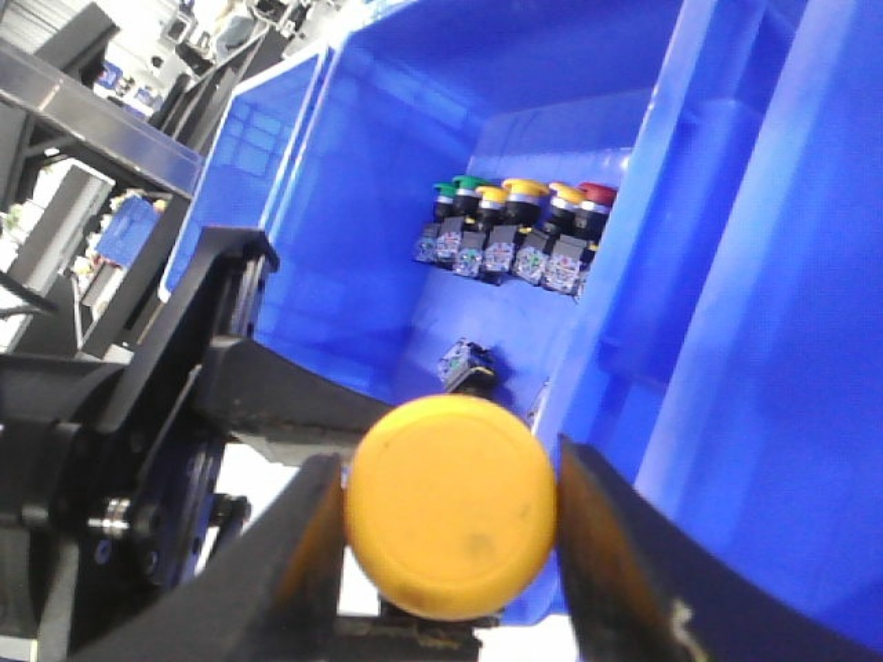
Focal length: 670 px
Query: How wide is the yellow-orange domed button located at (451, 482) where the fingers would close on it?
Result: 3.3 cm.
